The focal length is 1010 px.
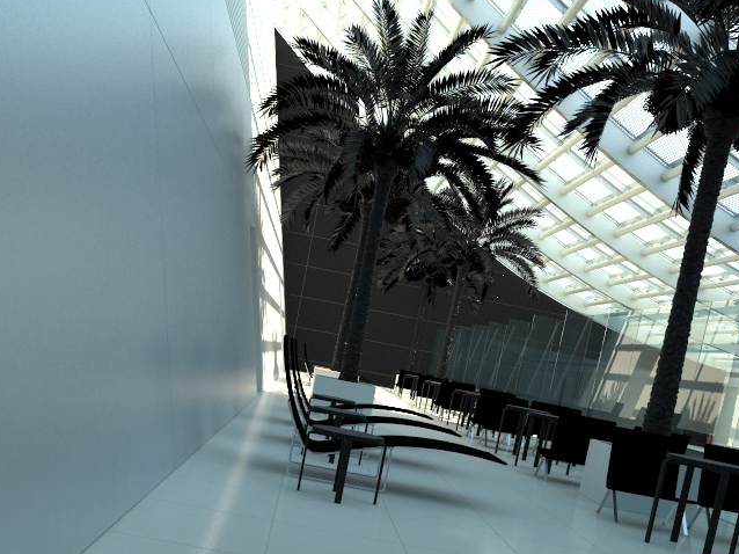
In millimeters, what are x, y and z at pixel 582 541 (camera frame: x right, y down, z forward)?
(1662, 2040, 7704)

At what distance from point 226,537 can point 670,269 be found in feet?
85.0

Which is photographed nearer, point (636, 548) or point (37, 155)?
point (37, 155)

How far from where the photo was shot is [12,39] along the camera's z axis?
391 cm

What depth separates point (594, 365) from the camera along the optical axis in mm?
18534

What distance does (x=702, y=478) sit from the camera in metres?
10.0

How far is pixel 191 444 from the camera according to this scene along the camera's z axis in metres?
8.49

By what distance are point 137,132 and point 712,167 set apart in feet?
23.2

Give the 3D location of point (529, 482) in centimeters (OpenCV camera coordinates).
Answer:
(190, 241, 1179)

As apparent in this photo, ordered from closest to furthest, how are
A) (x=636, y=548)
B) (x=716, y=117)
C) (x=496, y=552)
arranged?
(x=496, y=552) < (x=636, y=548) < (x=716, y=117)

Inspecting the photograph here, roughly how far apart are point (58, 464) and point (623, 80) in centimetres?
806

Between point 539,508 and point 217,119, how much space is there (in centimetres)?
635

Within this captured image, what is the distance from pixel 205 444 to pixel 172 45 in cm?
350

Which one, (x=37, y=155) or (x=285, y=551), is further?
(x=285, y=551)

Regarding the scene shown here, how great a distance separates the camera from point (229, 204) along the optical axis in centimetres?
1424

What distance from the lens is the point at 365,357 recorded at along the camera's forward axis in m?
41.5

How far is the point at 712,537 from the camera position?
26.4 feet

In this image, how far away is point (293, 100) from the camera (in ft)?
51.4

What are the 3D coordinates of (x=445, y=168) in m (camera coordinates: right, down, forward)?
(1.26, -1.77, 17.74)

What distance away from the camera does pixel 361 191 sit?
2226 centimetres

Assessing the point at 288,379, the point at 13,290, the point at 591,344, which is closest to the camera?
the point at 13,290

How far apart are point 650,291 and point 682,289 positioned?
2341cm

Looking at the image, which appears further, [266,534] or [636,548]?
[636,548]
